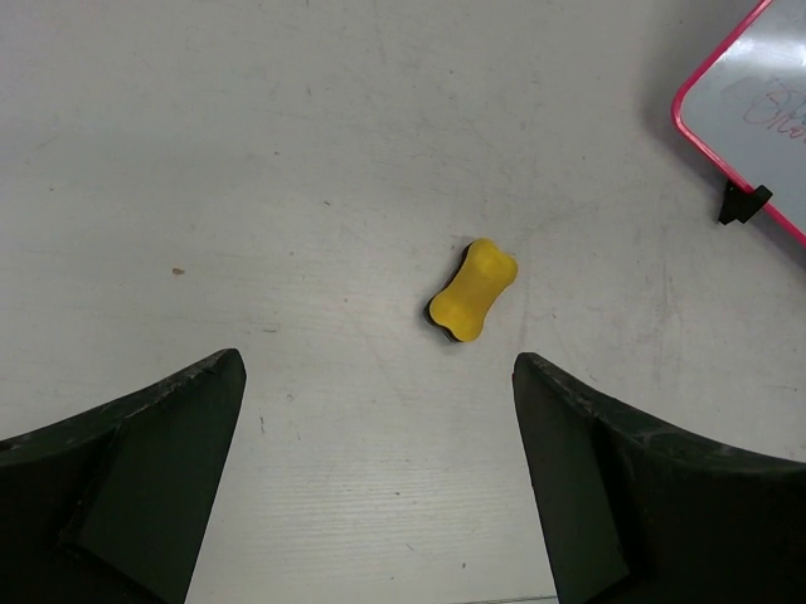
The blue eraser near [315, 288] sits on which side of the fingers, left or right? Not in frame.
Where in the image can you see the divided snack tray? Divided snack tray not found.
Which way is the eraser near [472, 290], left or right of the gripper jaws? Right.
